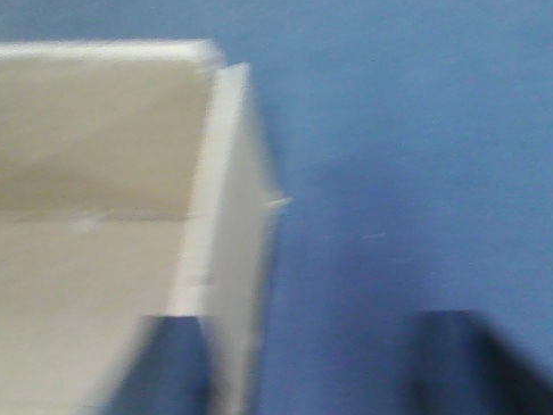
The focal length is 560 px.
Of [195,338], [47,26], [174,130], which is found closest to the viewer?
[195,338]

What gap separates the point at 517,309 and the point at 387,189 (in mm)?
136

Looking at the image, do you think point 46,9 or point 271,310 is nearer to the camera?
point 271,310

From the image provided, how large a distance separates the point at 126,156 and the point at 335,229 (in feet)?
0.550

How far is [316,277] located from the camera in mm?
428

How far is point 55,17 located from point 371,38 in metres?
0.365

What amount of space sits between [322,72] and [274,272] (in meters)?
0.219

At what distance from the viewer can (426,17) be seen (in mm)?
562

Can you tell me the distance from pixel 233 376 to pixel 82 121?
191 millimetres

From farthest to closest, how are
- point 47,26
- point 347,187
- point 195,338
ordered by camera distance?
point 47,26 > point 347,187 > point 195,338

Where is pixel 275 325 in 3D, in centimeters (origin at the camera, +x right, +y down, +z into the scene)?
(0.0, 8.5, 40.9)

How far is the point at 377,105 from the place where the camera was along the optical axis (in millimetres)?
512

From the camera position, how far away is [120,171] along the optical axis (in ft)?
1.387

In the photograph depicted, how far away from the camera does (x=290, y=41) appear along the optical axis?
0.577 m

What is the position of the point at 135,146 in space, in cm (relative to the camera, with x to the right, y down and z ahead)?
(-9.6, -4.2, 39.4)

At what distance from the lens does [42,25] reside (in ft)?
2.155

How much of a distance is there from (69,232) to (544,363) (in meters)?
0.369

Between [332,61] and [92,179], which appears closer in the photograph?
[92,179]

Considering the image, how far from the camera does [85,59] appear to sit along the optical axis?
0.328m

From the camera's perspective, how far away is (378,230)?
0.443m

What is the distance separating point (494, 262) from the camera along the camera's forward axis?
0.412m

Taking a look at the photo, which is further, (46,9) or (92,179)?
(46,9)

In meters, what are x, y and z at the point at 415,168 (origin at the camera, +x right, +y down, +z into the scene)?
(0.117, -0.033, 0.468)
